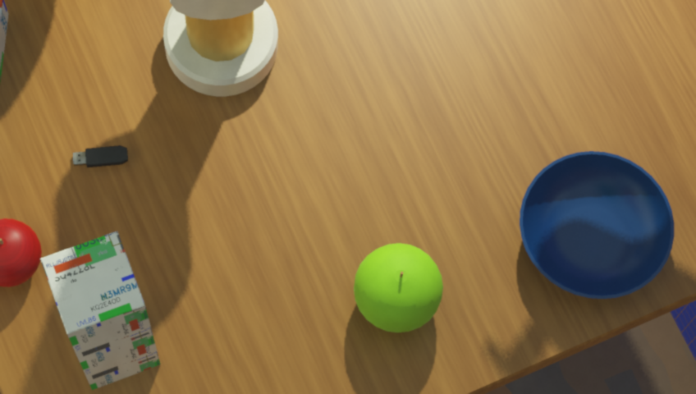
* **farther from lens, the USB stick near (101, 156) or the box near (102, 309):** USB stick
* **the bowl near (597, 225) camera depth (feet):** 5.3
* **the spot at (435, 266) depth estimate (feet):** 5.0
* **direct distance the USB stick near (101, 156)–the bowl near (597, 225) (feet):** 1.5
